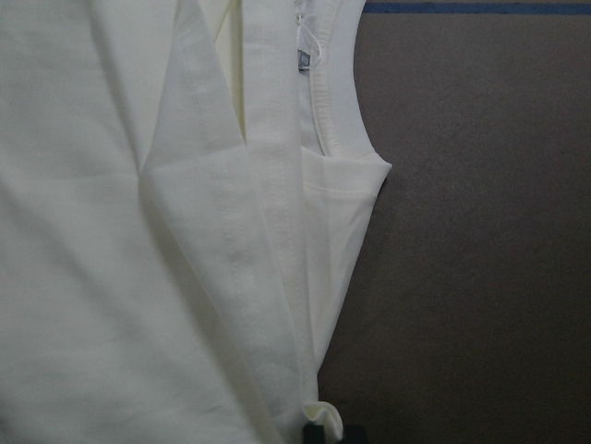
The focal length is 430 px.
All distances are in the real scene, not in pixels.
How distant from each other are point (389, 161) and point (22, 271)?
203 mm

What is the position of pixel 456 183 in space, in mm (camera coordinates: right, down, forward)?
(88, -20, 235)

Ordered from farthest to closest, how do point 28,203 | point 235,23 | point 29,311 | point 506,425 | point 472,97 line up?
point 235,23 → point 472,97 → point 28,203 → point 29,311 → point 506,425

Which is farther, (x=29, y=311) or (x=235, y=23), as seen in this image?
(x=235, y=23)

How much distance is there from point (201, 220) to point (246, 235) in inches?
0.95

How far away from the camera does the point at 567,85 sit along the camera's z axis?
260 millimetres

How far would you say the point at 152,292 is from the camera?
208 millimetres

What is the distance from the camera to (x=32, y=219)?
0.759 feet

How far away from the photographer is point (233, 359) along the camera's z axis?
195 mm

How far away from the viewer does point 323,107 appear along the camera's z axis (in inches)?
10.32

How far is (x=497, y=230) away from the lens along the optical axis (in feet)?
0.729

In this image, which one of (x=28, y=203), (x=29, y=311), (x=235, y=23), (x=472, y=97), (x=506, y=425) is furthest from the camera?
(x=235, y=23)

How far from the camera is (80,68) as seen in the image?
284 millimetres

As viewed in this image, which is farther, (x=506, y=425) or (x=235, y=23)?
(x=235, y=23)

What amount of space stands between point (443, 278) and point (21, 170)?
0.244 m

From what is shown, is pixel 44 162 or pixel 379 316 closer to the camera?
pixel 379 316

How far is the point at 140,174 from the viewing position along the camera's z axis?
234 mm

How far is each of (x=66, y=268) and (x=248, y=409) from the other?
0.376ft

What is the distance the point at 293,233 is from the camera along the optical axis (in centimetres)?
21.7

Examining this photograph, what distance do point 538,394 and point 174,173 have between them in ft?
0.673

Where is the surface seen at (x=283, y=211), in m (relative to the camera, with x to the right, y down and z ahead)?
(-0.007, -0.005, 0.222)

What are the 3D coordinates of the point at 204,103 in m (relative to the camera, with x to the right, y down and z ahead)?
(-0.054, -0.069, 0.250)

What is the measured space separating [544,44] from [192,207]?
245mm
